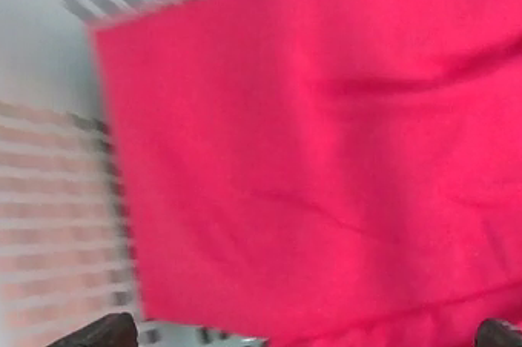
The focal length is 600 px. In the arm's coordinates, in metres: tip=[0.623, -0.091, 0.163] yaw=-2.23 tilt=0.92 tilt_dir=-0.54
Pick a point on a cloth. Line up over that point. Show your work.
Cloth: at (381, 154)
Where the gripper would land: (346, 308)
Error right in the picture ≈ 0.015 m
Error up in the picture ≈ 0.065 m
Picture right, in the arm's axes = (cos(yaw), sin(yaw)) = (cos(-2.23), sin(-2.23)) = (-0.612, -0.790)
Picture up, in the arm's axes = (-sin(yaw), cos(yaw)) = (0.790, -0.612)
Move = error right × picture right + error up × picture up = 0.015 × (-0.612, -0.790) + 0.065 × (0.790, -0.612) = (0.042, -0.052) m
Goal = tip + move = (0.623, -0.091) + (0.042, -0.052) = (0.665, -0.143) m
Distance to move = √(0.042² + (-0.052)²) = 0.067 m
Lined up to begin with (within 0.02 m)? 0.067 ≥ 0.02, so no
